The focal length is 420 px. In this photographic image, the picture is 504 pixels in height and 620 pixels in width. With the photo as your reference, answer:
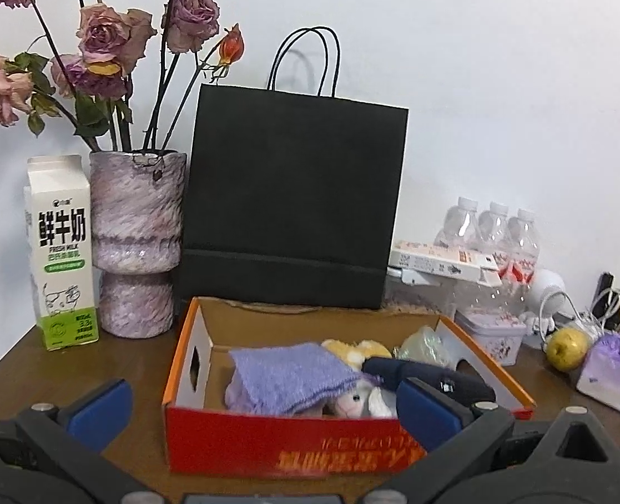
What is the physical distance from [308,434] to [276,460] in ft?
0.12

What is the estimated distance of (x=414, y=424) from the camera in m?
0.12

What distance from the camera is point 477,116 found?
605mm

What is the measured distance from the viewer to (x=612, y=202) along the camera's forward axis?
684 millimetres

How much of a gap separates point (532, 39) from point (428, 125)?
0.925 feet

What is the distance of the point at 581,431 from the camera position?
0.08 meters

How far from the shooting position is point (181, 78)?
530mm

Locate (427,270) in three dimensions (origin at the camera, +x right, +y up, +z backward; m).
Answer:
(0.151, -0.022, -0.517)

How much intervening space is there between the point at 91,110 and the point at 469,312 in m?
0.58

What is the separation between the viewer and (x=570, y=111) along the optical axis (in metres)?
0.62

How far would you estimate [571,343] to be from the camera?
1.731 feet

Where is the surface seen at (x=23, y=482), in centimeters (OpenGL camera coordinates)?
(-4.8, -3.9, -4.9)

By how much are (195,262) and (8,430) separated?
1.372 feet

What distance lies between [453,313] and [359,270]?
19.8cm

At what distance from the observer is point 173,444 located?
0.899 ft

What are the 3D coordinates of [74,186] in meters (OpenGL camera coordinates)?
(-0.264, 0.078, -0.410)

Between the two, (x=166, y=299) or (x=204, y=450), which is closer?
(x=204, y=450)

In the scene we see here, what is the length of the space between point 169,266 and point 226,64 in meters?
0.26

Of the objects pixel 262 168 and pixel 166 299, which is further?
pixel 166 299

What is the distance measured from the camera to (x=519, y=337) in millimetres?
558

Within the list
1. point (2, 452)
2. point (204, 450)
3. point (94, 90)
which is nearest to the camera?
point (2, 452)

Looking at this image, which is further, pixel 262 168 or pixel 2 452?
pixel 262 168

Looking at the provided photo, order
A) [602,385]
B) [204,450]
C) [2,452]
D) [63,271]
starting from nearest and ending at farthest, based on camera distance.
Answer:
[2,452] < [204,450] < [63,271] < [602,385]
